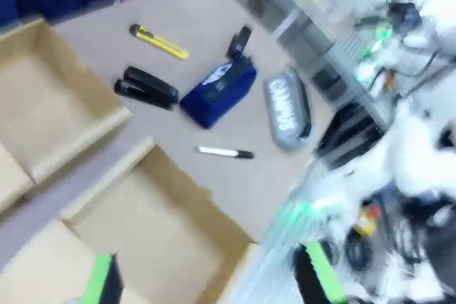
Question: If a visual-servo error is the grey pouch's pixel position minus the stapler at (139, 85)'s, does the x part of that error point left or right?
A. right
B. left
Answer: A

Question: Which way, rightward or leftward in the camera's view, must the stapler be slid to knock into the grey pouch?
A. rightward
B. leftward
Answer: A

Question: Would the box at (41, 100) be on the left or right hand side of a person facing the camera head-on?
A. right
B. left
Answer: A

